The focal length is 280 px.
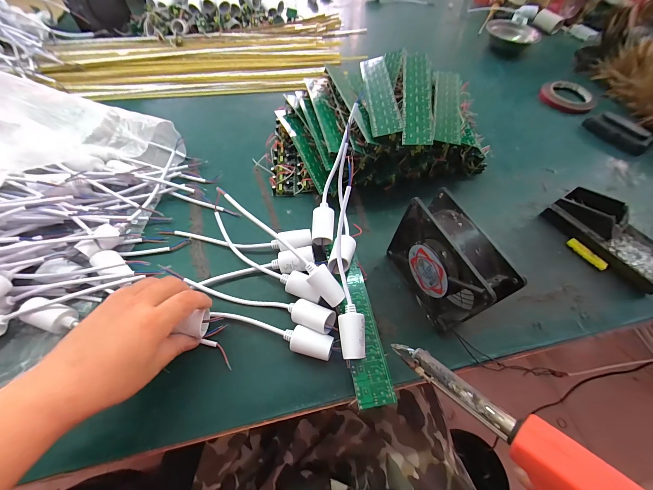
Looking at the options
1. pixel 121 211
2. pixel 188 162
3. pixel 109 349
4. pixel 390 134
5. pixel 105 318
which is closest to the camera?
pixel 109 349

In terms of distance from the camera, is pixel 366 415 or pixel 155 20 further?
pixel 155 20

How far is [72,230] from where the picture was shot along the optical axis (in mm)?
341

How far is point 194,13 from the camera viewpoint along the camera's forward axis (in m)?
0.63

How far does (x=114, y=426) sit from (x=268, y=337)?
0.16 metres

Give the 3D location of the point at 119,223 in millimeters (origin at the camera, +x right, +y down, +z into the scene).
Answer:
(-267, -28, 355)

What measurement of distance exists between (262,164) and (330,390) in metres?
0.34

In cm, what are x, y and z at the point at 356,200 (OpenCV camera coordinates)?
(4.6, -6.8, 42.2)

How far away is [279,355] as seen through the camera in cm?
30.0

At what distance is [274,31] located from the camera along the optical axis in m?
0.67

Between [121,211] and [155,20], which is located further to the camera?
[155,20]

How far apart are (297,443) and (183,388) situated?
23.2cm

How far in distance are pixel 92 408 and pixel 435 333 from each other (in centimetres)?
32.6

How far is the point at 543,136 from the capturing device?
0.53m

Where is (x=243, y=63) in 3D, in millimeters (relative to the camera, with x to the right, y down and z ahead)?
(-180, -393, 595)

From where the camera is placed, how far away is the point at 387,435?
0.40 m

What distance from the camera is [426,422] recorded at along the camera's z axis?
1.313 ft

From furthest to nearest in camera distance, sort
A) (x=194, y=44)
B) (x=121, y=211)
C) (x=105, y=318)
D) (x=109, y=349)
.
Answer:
(x=194, y=44) → (x=121, y=211) → (x=105, y=318) → (x=109, y=349)

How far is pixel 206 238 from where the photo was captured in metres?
0.37

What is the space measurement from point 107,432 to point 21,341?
0.14 meters

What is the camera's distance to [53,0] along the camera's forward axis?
56.2 centimetres

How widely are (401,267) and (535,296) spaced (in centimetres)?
18.2

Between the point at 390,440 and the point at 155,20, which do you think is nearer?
the point at 390,440
